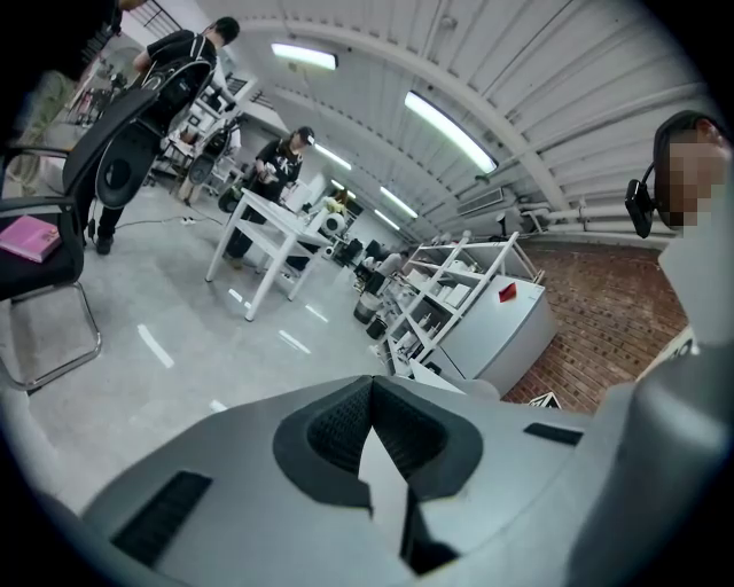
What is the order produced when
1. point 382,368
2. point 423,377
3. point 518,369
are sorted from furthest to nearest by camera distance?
1. point 382,368
2. point 518,369
3. point 423,377

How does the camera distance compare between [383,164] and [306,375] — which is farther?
[383,164]

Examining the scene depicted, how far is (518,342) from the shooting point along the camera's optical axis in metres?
1.001

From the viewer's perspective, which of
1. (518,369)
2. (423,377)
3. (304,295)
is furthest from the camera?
(304,295)

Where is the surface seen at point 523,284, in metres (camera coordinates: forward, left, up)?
(1.083, -1.175, 0.043)

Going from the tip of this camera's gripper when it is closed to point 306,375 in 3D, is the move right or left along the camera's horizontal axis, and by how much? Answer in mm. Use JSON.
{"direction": "left", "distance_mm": 468}

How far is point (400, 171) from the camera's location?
352.7 cm

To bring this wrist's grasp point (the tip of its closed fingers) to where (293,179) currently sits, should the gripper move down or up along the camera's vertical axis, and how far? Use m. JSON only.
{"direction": "up", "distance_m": 1.181}

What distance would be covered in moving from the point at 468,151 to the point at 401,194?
10.849ft

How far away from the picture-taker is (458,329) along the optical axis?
1.460 meters

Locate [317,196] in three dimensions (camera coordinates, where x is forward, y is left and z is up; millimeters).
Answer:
(5163, 1755, 3090)

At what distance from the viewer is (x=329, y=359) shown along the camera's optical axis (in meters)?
1.473

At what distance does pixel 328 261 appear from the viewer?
5017 mm

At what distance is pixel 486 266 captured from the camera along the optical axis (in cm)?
218.9

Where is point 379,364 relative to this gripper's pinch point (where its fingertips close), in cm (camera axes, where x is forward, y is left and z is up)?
(186.8, -9.2, -82.6)

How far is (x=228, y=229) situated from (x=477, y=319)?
2.089 metres

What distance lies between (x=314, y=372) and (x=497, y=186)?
3.312 meters

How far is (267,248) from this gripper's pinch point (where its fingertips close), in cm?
124.3

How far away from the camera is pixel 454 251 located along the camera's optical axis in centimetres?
236.9

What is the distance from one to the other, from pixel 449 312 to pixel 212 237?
2950 mm

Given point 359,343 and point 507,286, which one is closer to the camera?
point 507,286

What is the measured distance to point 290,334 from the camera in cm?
139.7

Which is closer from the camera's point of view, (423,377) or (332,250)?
(423,377)

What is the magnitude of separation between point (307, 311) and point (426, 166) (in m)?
3.321

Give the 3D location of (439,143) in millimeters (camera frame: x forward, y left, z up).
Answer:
(2119, -1075, 2288)

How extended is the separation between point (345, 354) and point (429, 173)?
139.54 inches

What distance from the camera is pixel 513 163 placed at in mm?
1490
